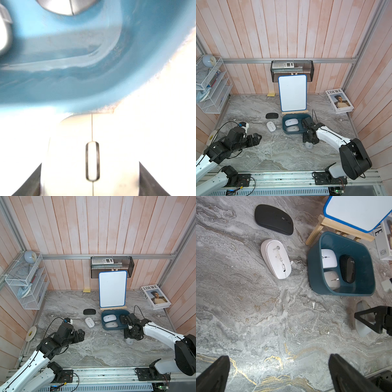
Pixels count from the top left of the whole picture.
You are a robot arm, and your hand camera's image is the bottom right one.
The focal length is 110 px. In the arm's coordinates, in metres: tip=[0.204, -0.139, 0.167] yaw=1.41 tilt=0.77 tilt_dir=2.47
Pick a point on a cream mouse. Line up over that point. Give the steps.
Cream mouse: pixel (332, 279)
Where the gripper would land: (248, 334)
Error right in the image ≈ 0.234 m
Error up in the image ≈ 0.135 m
Image right, in the arm's axes = (cos(yaw), sin(yaw)) = (cos(1.41), sin(1.41)) = (0.160, 0.987)
Image up, in the arm's axes = (-sin(yaw), cos(yaw)) = (-0.987, 0.160)
Move = error right * image right + error up * image up = 0.234 * (0.160, 0.987) + 0.135 * (-0.987, 0.160) = (-0.096, 0.253) m
Goal = tip + move = (0.204, -0.139) + (-0.096, 0.253) = (0.108, 0.114) m
Distance to move = sqrt((-0.096)^2 + 0.253^2) = 0.271 m
Lined up before the move (within 0.02 m)? 0.271 >= 0.02, so no
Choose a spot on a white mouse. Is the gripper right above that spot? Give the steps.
White mouse: pixel (328, 258)
Where the gripper would land: (248, 334)
Error right in the image ≈ 0.223 m
Error up in the image ≈ 0.194 m
Image right, in the arm's axes = (cos(yaw), sin(yaw)) = (cos(1.41), sin(1.41)) = (0.160, 0.987)
Image up, in the arm's axes = (-sin(yaw), cos(yaw)) = (-0.987, 0.160)
Move = error right * image right + error up * image up = 0.223 * (0.160, 0.987) + 0.194 * (-0.987, 0.160) = (-0.156, 0.251) m
Goal = tip + move = (0.204, -0.139) + (-0.156, 0.251) = (0.048, 0.112) m
Distance to move = sqrt((-0.156)^2 + 0.251^2) = 0.296 m
Lined up (within 0.02 m)? 0.296 >= 0.02, so no
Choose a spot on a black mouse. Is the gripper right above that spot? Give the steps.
Black mouse: pixel (347, 269)
Where the gripper would land: (248, 334)
Error right in the image ≈ 0.316 m
Error up in the image ≈ 0.183 m
Image right, in the arm's axes = (cos(yaw), sin(yaw)) = (cos(1.41), sin(1.41)) = (0.160, 0.987)
Image up, in the arm's axes = (-sin(yaw), cos(yaw)) = (-0.987, 0.160)
Move = error right * image right + error up * image up = 0.316 * (0.160, 0.987) + 0.183 * (-0.987, 0.160) = (-0.130, 0.341) m
Goal = tip + move = (0.204, -0.139) + (-0.130, 0.341) = (0.074, 0.202) m
Distance to move = sqrt((-0.130)^2 + 0.341^2) = 0.365 m
Lined up (within 0.02 m)? 0.365 >= 0.02, so no
